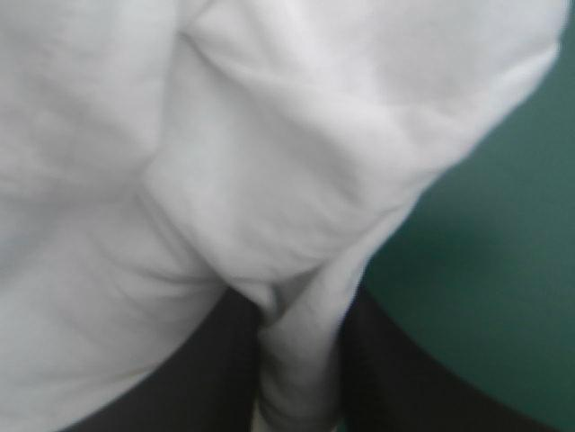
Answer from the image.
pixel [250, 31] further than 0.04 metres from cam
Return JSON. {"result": true}
